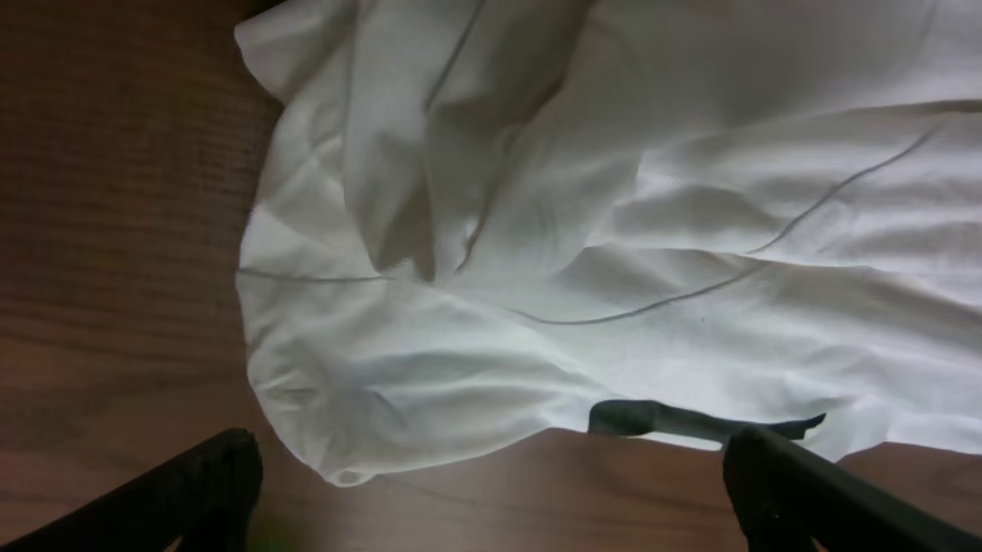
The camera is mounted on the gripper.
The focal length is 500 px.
Alignment to the white garment near 523,223, two components please: lateral and vertical. Answer: Just 5 mm right and 47 mm up.
